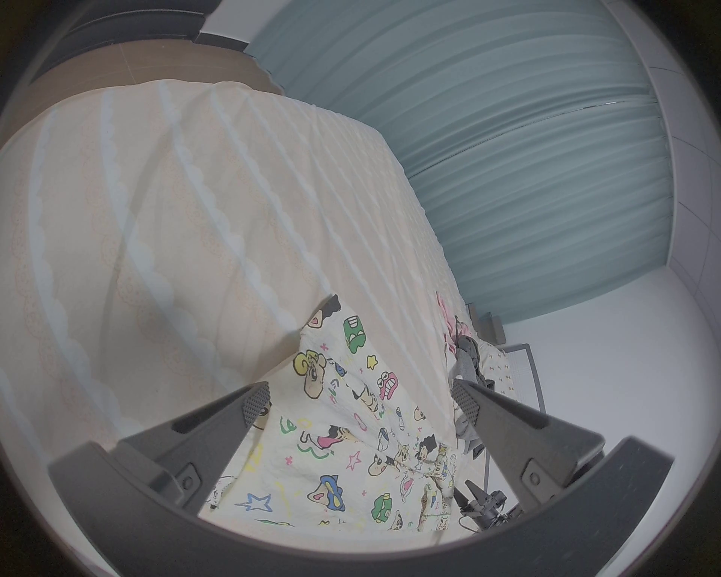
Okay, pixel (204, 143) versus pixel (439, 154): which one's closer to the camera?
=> Pixel (204, 143)
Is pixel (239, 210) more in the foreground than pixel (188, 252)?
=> No
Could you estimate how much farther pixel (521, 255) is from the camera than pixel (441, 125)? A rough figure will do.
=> Roughly 34 centimeters
